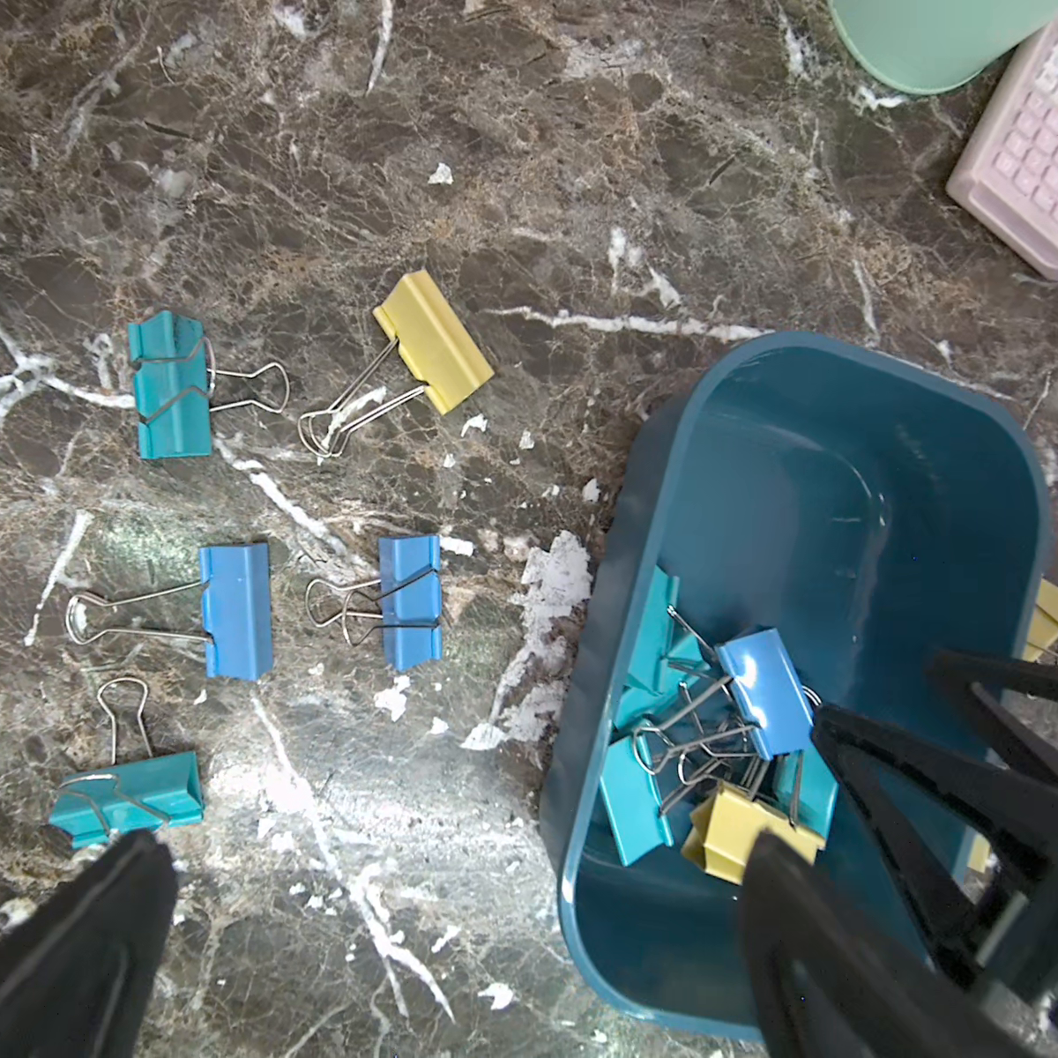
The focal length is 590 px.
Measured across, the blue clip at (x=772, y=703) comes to 0.028 metres.
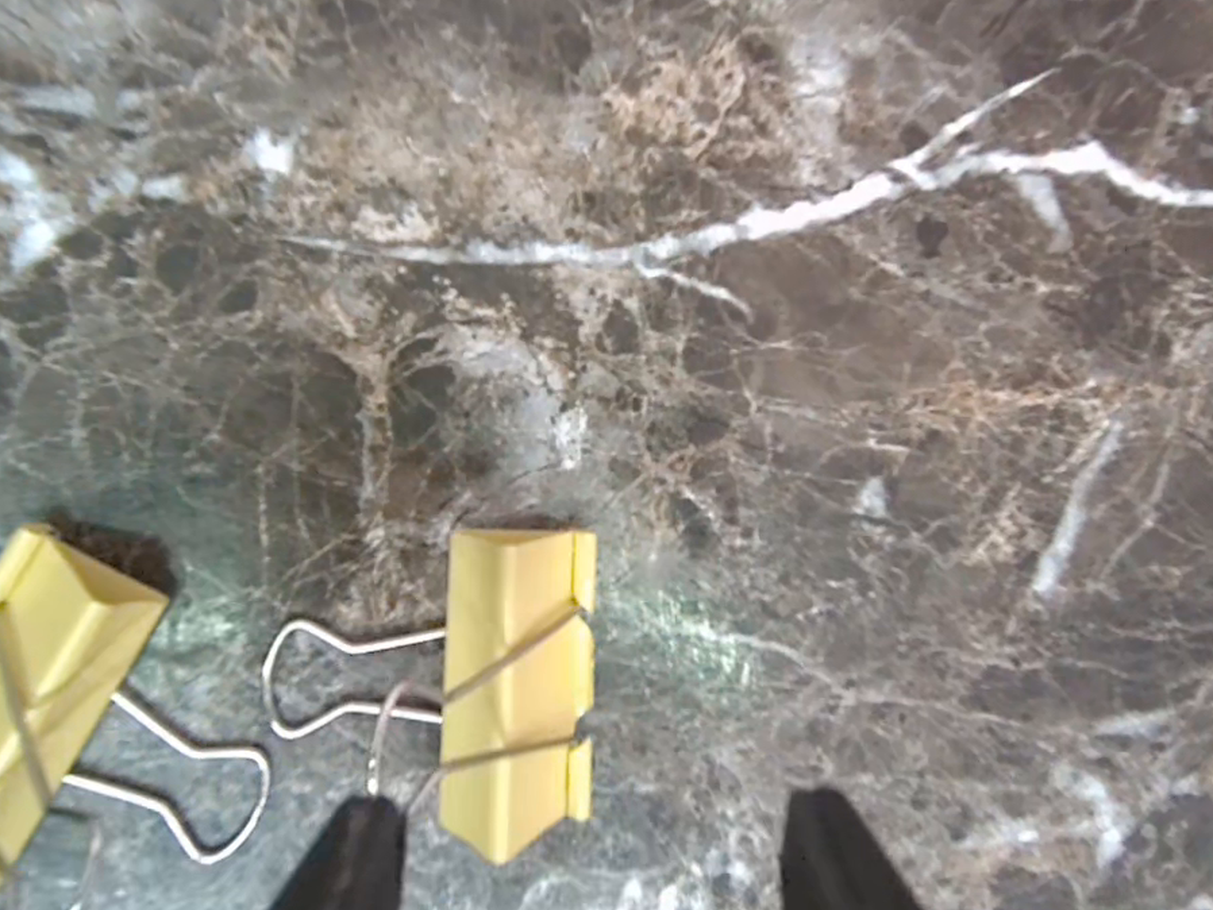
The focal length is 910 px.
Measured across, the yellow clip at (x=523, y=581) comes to 0.028 metres.
